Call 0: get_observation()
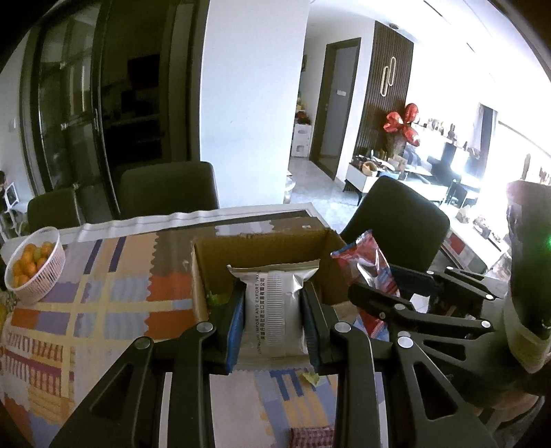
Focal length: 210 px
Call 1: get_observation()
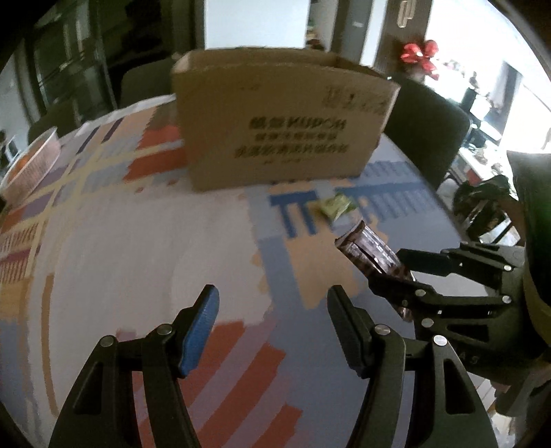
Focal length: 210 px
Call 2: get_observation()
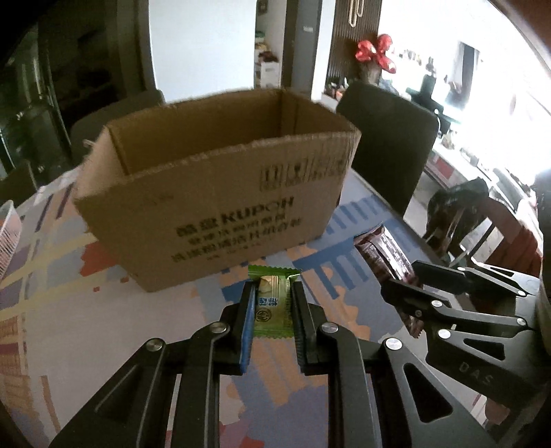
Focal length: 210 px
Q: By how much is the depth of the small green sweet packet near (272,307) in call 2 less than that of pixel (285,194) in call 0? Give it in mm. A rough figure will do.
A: 1936
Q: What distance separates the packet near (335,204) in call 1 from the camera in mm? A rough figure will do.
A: 230
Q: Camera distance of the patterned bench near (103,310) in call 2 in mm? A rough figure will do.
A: 186
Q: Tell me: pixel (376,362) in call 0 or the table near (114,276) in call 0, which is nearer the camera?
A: pixel (376,362) in call 0
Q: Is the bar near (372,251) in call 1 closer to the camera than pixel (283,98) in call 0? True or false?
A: True
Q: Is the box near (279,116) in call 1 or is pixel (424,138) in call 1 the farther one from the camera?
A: pixel (424,138) in call 1
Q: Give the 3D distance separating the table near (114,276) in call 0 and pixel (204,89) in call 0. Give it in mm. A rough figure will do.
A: 1093
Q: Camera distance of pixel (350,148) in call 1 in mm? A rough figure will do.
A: 229
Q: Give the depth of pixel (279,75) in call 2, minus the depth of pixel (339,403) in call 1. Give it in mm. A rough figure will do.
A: 2590
